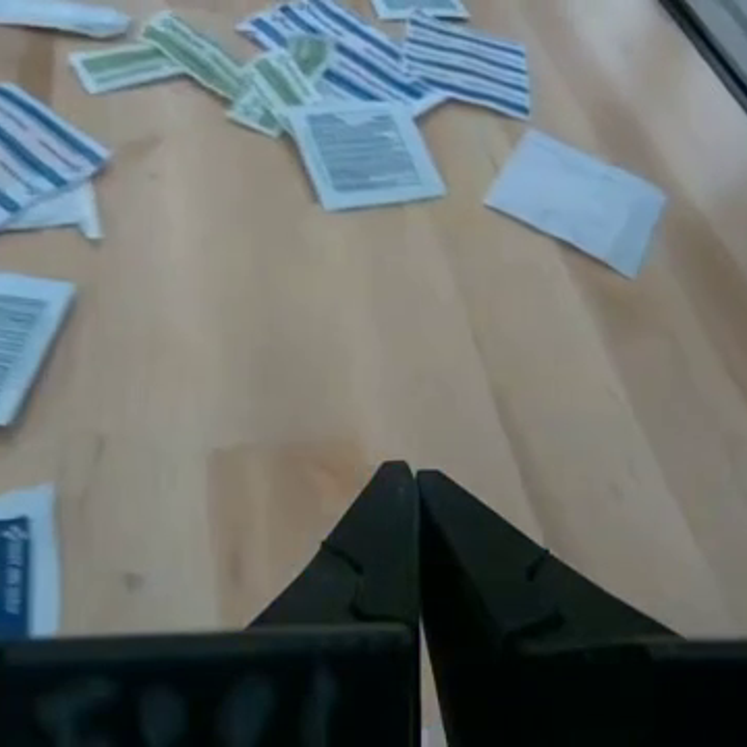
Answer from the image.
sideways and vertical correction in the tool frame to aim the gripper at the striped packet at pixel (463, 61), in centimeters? It's 3.6cm right and 8.7cm up.
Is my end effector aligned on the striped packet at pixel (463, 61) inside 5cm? No
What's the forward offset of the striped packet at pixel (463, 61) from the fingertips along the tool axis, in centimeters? 23.7cm from the fingertips.
